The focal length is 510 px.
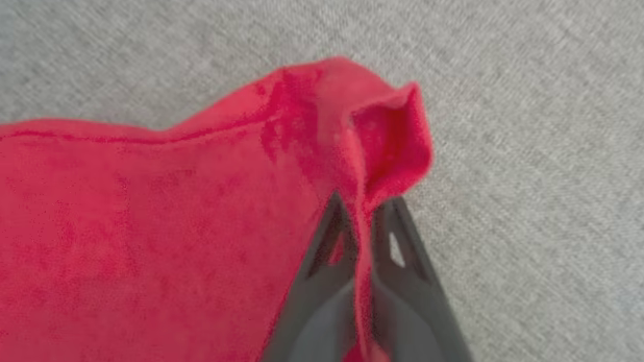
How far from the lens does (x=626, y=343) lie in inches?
5.45

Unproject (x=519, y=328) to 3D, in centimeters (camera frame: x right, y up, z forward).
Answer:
(5.2, -3.9, 13.5)

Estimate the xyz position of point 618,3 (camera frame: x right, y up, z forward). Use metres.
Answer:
(0.090, 0.054, 0.147)

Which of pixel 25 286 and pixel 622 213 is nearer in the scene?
pixel 25 286

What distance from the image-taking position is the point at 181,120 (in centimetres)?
12.8

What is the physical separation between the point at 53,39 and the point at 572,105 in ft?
0.458

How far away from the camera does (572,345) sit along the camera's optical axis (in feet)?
0.448

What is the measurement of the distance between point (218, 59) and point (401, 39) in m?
0.049

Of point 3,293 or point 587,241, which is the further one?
point 587,241

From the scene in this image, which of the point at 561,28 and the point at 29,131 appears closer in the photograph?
the point at 29,131

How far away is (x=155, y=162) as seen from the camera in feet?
0.408

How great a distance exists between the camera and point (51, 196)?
0.121 m

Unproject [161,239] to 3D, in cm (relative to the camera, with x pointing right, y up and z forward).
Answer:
(-3.8, -1.4, 12.3)

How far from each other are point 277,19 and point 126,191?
58 mm

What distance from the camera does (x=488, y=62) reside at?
0.139 metres

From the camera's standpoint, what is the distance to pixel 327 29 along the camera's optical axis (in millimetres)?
134

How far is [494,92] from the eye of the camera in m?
0.139

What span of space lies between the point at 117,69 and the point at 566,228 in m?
0.125

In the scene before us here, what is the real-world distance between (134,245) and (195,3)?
62 mm

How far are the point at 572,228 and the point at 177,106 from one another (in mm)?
110

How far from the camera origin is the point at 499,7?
0.463ft
